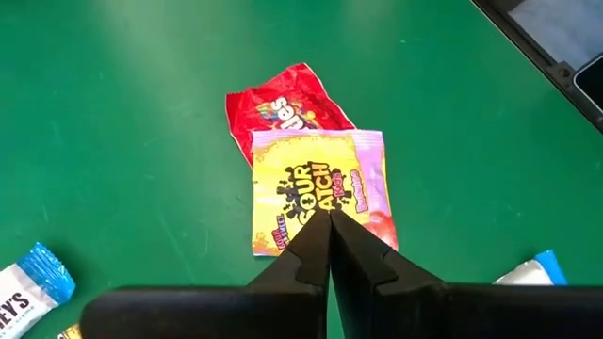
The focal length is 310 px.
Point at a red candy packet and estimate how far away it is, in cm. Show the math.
Pixel: (289, 103)
Opposite edges: (230, 130), (327, 95)
Size in the image = √((327 − 230)² + (130 − 95)²) = 103 px
Physical size ≈ 6.9 cm
Distance = focal length × physical size / size in the image = 310 × 6.9 / 103 = 20.8 cm
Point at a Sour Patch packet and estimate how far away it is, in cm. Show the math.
Pixel: (318, 168)
Opposite edges: (253, 193), (386, 193)
Size in the image = 386 − 253 = 133 px
Physical size ≈ 7.6 cm
Distance = focal length × physical size / size in the image = 310 × 7.6 / 133 = 17.7 cm
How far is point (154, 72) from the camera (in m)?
0.203
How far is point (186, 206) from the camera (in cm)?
16.9
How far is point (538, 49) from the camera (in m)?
0.248
